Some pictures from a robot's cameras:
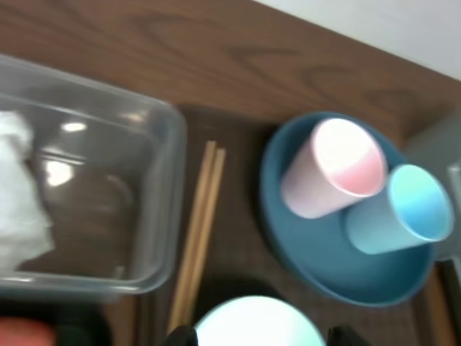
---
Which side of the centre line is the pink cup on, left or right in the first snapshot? right
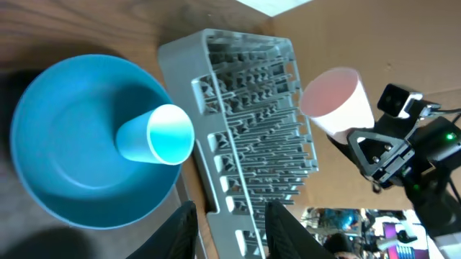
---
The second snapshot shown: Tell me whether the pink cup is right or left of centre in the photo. right
